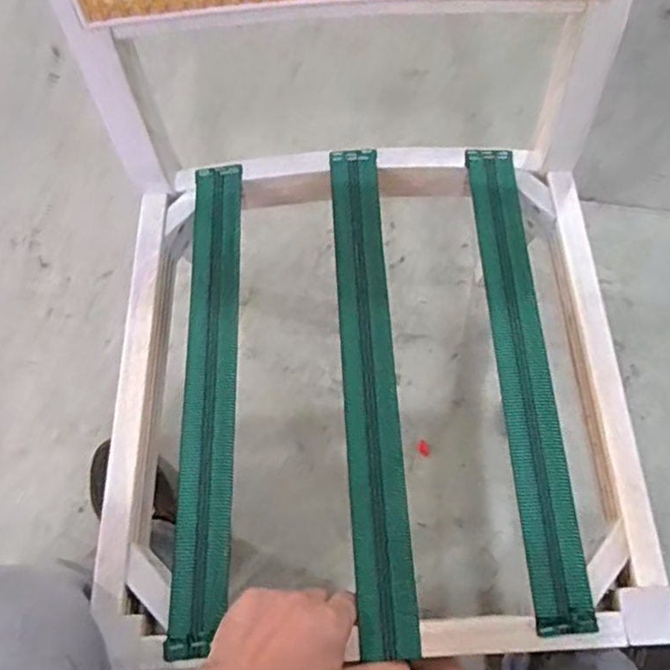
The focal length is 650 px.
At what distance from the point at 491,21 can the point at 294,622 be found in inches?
41.57

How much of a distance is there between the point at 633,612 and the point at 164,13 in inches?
22.75

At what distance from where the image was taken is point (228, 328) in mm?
599

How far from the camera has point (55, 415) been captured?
1.029m

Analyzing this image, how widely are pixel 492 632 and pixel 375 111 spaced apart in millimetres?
961

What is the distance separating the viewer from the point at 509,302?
0.579 metres

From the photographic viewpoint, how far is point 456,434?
0.981 meters

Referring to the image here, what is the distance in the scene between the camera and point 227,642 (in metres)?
0.477

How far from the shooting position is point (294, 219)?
1.118m

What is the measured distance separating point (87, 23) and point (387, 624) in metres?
0.508

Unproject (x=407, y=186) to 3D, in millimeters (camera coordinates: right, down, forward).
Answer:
(78, -159, 699)

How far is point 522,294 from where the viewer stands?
586 millimetres

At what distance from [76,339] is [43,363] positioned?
0.204ft

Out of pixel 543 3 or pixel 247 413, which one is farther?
pixel 247 413

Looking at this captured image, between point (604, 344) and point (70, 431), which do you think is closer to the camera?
point (604, 344)

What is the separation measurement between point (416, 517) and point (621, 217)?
0.607m

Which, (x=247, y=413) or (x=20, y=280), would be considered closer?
(x=247, y=413)

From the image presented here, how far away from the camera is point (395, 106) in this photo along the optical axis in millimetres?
1201

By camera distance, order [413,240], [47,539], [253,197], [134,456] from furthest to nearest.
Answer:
1. [413,240]
2. [47,539]
3. [253,197]
4. [134,456]

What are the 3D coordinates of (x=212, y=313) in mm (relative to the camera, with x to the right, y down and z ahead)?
(-113, -20, 604)

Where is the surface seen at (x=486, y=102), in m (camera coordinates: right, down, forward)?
(0.272, -0.416, 1.157)

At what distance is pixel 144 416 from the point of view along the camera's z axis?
576 millimetres

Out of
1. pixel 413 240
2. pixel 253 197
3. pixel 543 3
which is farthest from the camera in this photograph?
pixel 413 240
